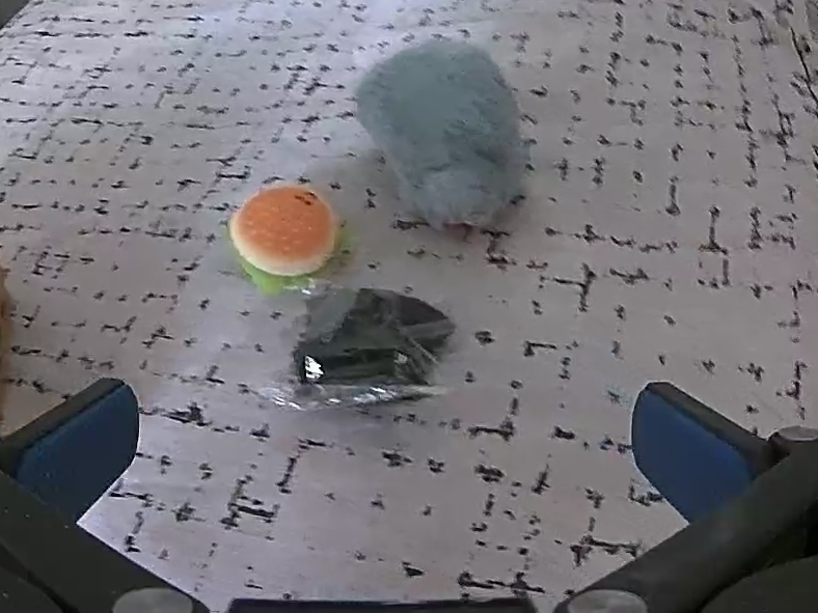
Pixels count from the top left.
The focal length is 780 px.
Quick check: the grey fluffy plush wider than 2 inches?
yep
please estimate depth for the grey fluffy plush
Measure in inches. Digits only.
13.8
